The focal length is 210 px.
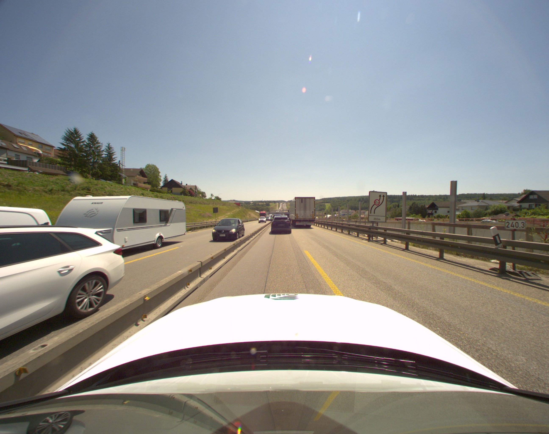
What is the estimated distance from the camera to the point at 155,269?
603 centimetres

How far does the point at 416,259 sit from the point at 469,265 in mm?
1337

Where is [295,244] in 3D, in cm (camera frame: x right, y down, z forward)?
(95, 153, 1117)

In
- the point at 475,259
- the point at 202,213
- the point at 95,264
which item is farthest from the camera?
the point at 202,213

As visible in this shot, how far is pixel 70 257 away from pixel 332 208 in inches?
1660

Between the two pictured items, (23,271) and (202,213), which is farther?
(202,213)

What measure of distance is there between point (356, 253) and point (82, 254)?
317 inches

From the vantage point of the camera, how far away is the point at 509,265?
618 centimetres

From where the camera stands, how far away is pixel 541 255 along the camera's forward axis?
14.3ft

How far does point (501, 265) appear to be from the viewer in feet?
20.4

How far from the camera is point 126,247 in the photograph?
406 cm

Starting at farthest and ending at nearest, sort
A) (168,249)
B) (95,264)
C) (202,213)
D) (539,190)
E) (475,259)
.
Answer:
(539,190)
(202,213)
(168,249)
(475,259)
(95,264)

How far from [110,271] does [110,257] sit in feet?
0.79

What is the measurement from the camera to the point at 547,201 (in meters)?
63.5

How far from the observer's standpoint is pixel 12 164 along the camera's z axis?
47476mm

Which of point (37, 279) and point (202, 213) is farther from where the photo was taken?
point (202, 213)

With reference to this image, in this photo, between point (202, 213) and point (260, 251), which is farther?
point (202, 213)

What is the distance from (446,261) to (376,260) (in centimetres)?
216

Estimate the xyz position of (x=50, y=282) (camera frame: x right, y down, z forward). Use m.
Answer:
(-2.93, 0.85, 2.65)

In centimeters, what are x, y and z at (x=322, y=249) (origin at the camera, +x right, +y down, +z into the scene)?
(206, 154, 956)

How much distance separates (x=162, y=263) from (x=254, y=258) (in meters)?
3.12

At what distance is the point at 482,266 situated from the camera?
19.7ft

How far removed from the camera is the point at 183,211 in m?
13.2
